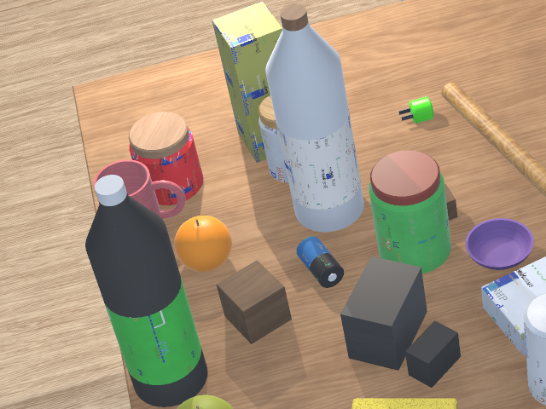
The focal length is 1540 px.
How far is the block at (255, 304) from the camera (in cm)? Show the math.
True size ~ 8.1 cm
Edges: (236, 272), (272, 331)
Size in the image = sqrt((272 - 236)**2 + (331 - 272)**2) = 69 px
Distance from the camera = focal length * true size / size in the image = 1540 * 8.1 / 69 = 180.8 cm
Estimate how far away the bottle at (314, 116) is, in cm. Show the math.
True size ~ 8.5 cm
Edges: (277, 123), (348, 111)
Size in the image = sqrt((348 - 277)**2 + (123 - 111)**2) = 72 px
Distance from the camera = focal length * true size / size in the image = 1540 * 8.5 / 72 = 181.8 cm
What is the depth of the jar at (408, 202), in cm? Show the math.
True size ~ 13.7 cm
Edges: (402, 151), (416, 265)
Size in the image = sqrt((416 - 402)**2 + (265 - 151)**2) = 115 px
Distance from the camera = focal length * true size / size in the image = 1540 * 13.7 / 115 = 183.5 cm
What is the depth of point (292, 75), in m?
1.758
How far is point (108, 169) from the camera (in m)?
1.941
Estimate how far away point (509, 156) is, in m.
1.939
